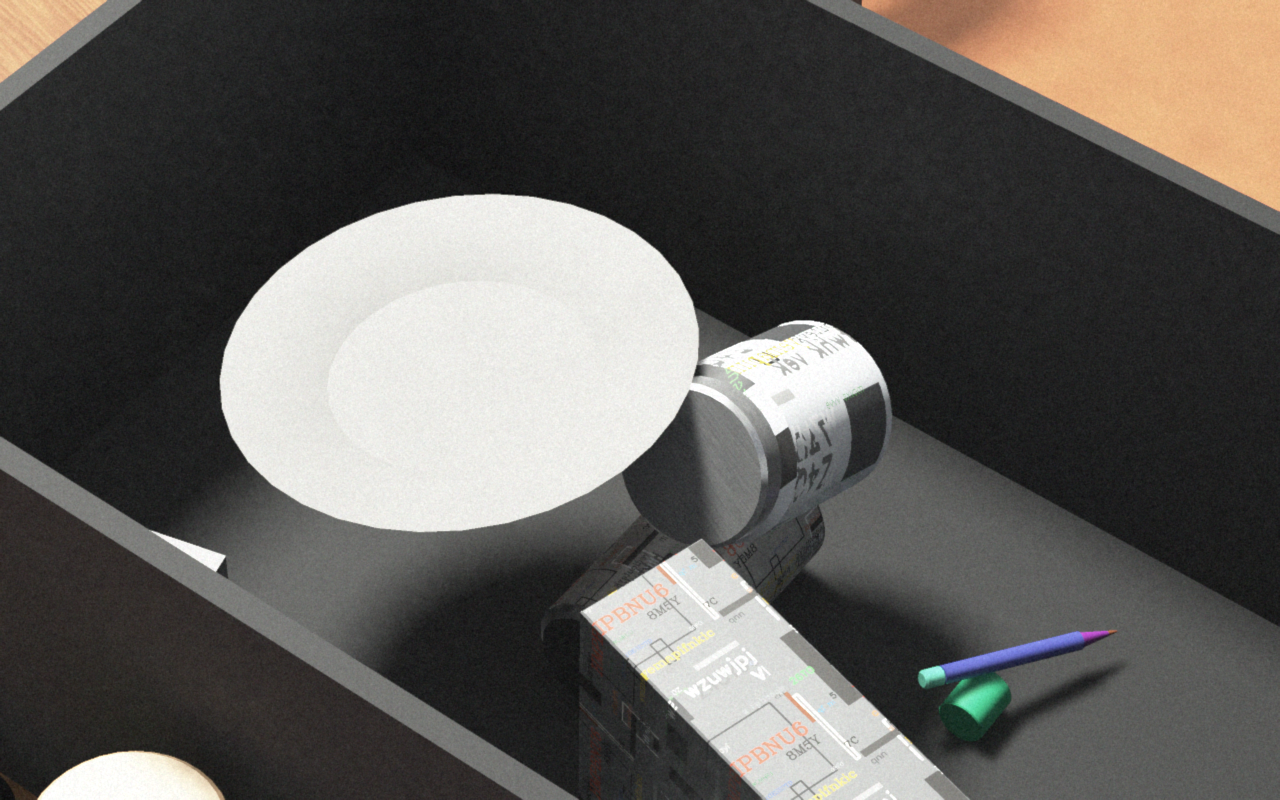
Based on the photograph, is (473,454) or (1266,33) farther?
(1266,33)

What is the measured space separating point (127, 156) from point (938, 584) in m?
0.396

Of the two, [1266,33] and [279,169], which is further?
[1266,33]

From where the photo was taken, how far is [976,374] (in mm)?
1467

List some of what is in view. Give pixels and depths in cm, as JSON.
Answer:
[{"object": "jar", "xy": [764, 436], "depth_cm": 129.7}, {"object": "pen", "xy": [1008, 658], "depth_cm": 139.6}]

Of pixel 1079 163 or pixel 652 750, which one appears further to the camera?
pixel 1079 163

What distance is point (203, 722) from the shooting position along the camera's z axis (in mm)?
1232

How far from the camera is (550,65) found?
1.520 m

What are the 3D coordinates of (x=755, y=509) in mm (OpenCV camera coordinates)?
(45, 43, 1300)

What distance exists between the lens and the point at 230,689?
47.28 inches

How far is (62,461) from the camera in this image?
149.3 centimetres

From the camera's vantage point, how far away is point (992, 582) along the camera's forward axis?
1458 mm

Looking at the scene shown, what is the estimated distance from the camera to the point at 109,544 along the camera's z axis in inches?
46.82

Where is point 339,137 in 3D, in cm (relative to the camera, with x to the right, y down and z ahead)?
(-14.1, -12.3, 156.2)

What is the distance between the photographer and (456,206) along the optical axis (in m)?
1.392

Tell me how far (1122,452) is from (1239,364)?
9.5 centimetres

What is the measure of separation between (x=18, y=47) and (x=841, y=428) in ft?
1.820

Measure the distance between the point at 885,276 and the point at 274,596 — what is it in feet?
0.988
